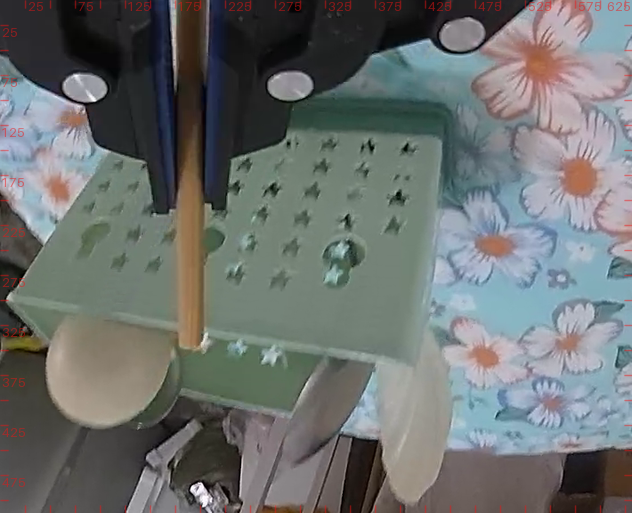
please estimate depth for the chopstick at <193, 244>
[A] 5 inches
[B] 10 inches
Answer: [A]
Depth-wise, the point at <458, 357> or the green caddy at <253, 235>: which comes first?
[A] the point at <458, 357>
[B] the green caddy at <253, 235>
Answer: [B]
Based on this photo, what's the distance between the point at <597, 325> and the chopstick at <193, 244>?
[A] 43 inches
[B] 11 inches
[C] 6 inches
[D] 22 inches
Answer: [B]
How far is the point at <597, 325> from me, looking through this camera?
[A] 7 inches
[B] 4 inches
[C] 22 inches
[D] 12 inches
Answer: [D]
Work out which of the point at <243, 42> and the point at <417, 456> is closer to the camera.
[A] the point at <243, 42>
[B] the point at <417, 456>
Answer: [A]
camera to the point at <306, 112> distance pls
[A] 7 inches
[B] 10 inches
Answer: [B]
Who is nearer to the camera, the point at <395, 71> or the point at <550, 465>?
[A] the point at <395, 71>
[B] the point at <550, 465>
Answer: [A]
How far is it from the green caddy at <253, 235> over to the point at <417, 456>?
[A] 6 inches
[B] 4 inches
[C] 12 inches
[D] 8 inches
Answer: [B]
